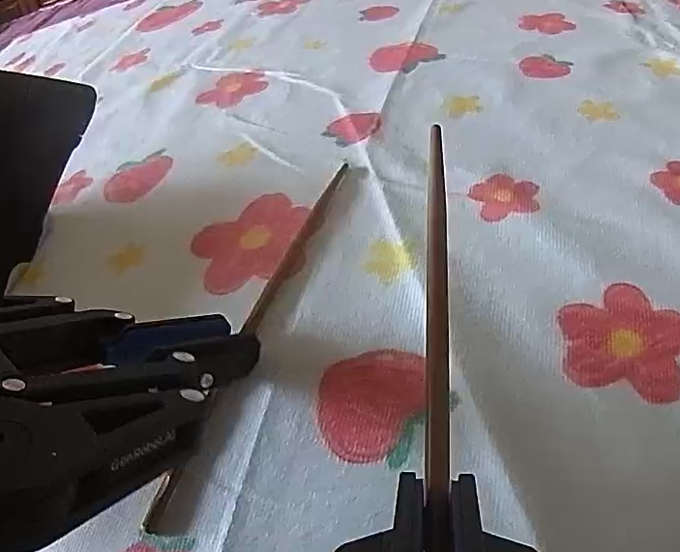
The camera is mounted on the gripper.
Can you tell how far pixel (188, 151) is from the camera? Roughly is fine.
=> 0.38 m
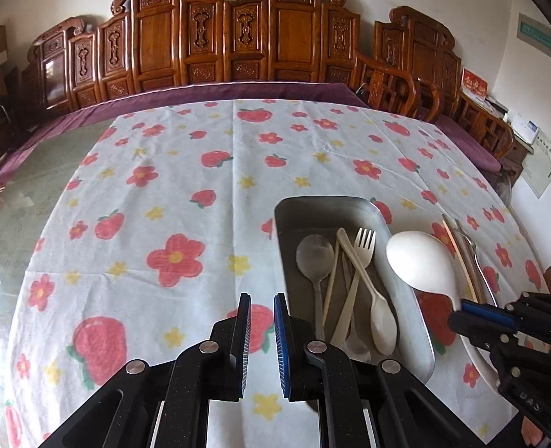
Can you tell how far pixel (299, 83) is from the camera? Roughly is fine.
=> 1.04 m
